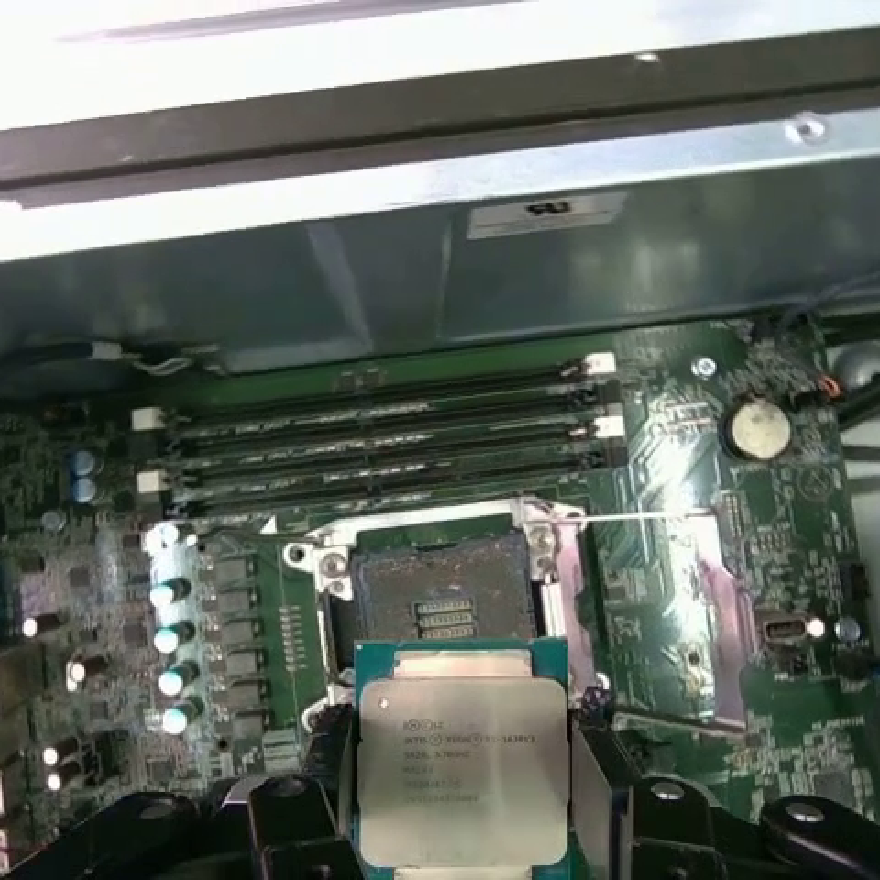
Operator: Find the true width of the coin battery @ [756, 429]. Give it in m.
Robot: About 0.024 m.
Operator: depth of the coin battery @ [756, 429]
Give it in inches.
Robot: That's 9.6 in.
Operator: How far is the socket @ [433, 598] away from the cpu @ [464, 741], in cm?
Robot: Best guess: 9.8 cm.
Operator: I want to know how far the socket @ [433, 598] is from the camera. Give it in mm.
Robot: Somewhere near 245 mm.
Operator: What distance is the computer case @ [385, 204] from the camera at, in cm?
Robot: The computer case @ [385, 204] sits about 10.2 cm away.
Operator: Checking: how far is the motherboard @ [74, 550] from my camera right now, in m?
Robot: It's 0.249 m away.
